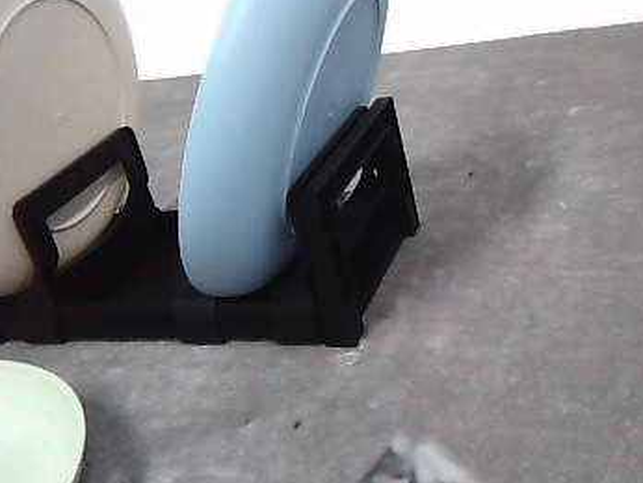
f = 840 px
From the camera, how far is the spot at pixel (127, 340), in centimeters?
Looks like 45.4 cm.
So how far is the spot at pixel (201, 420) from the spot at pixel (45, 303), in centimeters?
It's about 13.4 cm.
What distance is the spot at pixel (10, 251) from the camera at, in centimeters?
44.1 cm or so.
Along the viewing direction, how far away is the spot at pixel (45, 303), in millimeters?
Maybe 461 mm.
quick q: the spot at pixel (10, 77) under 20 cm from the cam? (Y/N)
N
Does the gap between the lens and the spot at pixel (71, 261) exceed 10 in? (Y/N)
Y
